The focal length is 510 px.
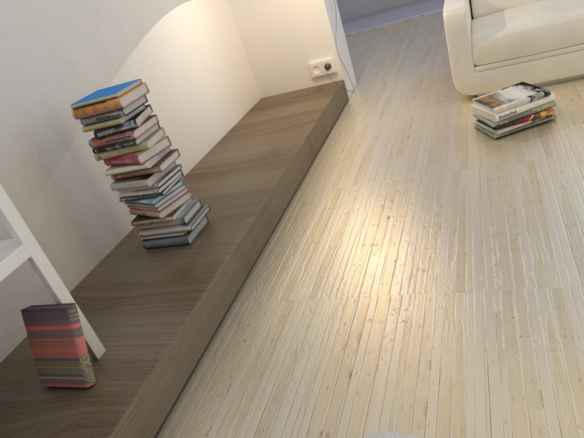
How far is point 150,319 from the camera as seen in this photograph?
1.79m

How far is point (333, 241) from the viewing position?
2190mm

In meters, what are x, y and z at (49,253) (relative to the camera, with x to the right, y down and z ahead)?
(-1.00, 0.14, 2.09)

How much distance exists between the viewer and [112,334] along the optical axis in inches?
70.1

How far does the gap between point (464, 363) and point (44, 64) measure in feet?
6.63

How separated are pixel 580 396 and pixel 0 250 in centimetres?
161

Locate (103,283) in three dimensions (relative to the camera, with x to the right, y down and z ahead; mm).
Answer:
(-796, 273, 2135)

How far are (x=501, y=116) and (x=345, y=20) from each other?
523 cm

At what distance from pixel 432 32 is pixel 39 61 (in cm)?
402

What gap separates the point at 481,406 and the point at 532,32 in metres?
2.33

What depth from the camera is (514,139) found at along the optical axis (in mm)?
2506

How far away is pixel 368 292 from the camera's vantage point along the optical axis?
5.95 ft

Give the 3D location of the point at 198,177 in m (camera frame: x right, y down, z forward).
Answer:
(-0.54, -0.24, 2.93)

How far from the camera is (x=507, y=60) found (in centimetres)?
294

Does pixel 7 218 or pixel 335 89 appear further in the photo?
pixel 335 89

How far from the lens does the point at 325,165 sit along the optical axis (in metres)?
2.94

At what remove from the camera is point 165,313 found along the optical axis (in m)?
1.79

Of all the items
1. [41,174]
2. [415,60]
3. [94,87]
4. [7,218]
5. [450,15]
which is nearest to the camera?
[7,218]

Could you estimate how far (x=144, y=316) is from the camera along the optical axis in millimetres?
1818

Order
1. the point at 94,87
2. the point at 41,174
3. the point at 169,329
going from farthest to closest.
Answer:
1. the point at 94,87
2. the point at 41,174
3. the point at 169,329

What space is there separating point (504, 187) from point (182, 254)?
1.40m

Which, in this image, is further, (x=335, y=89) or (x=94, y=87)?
(x=335, y=89)

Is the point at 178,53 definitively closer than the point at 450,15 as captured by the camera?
No
